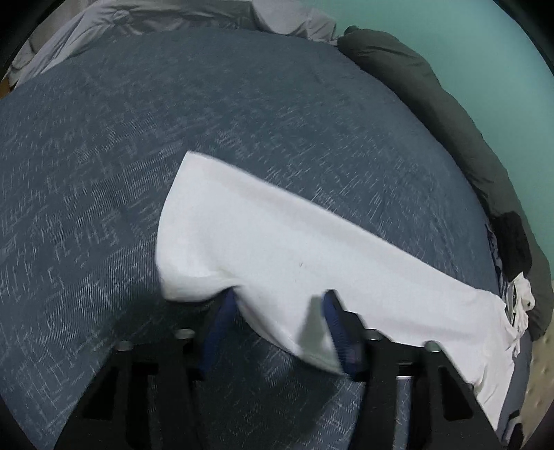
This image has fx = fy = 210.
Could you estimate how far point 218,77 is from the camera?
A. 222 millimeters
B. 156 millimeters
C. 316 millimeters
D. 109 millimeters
A
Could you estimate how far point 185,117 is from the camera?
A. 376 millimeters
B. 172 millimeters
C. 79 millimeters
B
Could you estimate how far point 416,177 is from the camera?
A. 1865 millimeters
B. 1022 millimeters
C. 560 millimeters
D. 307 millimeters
D
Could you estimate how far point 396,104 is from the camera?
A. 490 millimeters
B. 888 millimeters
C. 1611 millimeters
A
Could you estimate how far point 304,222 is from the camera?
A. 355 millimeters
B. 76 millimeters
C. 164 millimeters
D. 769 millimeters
C
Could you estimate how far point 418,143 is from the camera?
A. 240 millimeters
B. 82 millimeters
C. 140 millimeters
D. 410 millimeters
D
